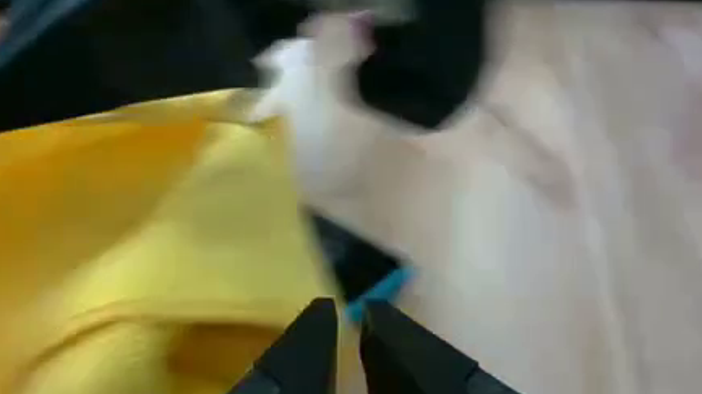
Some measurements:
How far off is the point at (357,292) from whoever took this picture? approx. 7.4 in
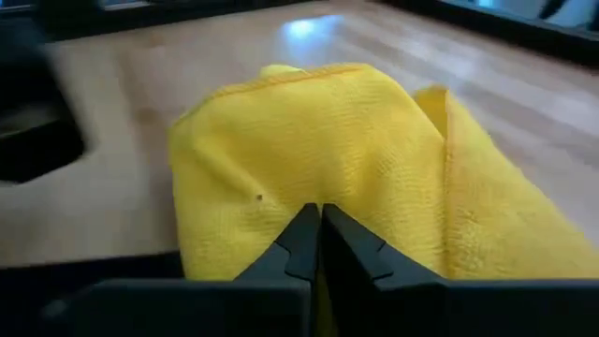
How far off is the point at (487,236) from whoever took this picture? approx. 4.6 in
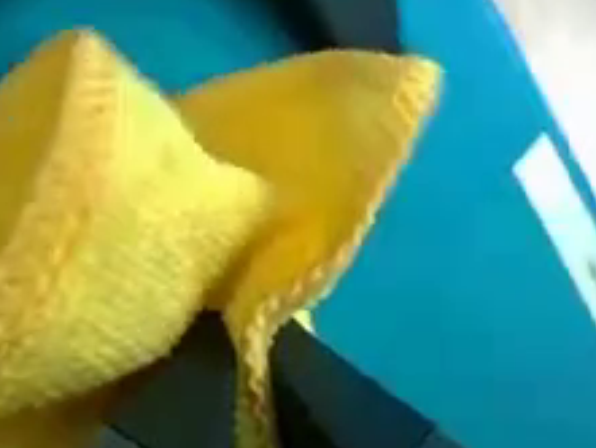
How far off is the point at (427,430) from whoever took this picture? approx. 3.0 in
